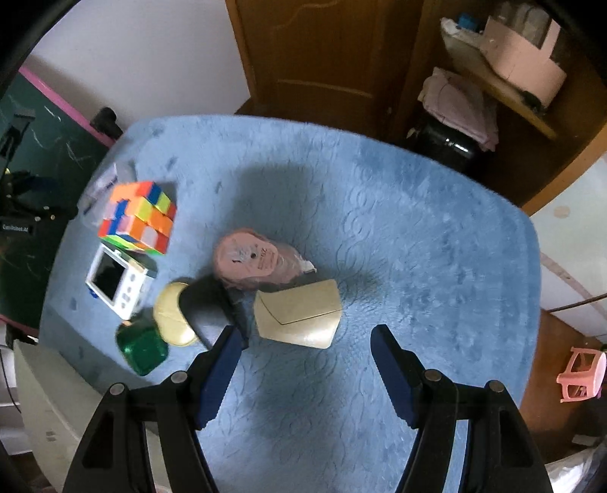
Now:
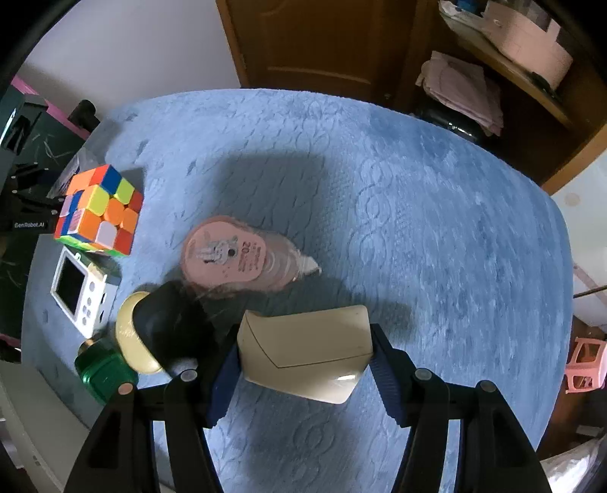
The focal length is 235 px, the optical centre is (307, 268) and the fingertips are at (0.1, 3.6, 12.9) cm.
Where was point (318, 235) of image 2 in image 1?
[315, 244]
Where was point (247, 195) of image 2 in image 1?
[264, 212]
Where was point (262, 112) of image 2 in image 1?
[276, 142]
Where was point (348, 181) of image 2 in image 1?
[339, 204]
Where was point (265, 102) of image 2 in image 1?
[278, 133]
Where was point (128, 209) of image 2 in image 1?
[166, 217]
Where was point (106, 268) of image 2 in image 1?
[143, 263]
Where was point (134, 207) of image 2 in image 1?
[169, 216]
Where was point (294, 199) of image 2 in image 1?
[299, 217]
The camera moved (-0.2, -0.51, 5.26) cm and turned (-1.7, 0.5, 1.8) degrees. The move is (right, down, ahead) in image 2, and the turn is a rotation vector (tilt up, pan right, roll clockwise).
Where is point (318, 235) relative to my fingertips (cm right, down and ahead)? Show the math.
Same point in image 1: (315, 244)
Lens distortion: small
With the camera's turn undone = (315, 244) rotated by (1.7, -0.5, -1.8) degrees = (312, 237)
Shift in x = 312 - 318 = -6 px, too small to triangulate
Depth by eye ≈ 13.8 cm
Right of the camera = (x - centre x) * depth / focal length = (318 - 307) * 13.8 / 235 = 0.6 cm
Down from the camera = (y - centre y) * depth / focal length = (235 - 268) * 13.8 / 235 = -1.9 cm
From the fingertips = (right, down, depth) - fingertips = (0.6, -1.9, 13.8) - (0.1, 3.6, 12.9) = (0.5, -5.5, 0.9) cm
Between the fingers? no
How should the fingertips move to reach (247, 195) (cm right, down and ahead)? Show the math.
Same point in image 1: (264, 212)
Lens distortion: small
With the camera's turn undone = (264, 212) rotated by (1.7, -0.5, -1.8) degrees = (260, 206)
Shift in x = 260 - 247 = 13 px
Pixels from centre = 260 - 307 = -47 px
Depth = (focal length * move right - pixels from centre * move ahead) / shift = (235 * (-0.2) - (-47) * 5.26) / 13 = (-47 - (-247.22)) / 13 = 200.22 / 13 = 15.4 cm
Right of the camera ≈ -4.1 cm
Down from the camera ≈ -5.0 cm
From the fingertips = (right, down, depth) - fingertips = (-4.1, -5.0, 15.4) - (0.1, 3.6, 12.9) = (-4.2, -8.6, 2.5) cm
Between the fingers? no
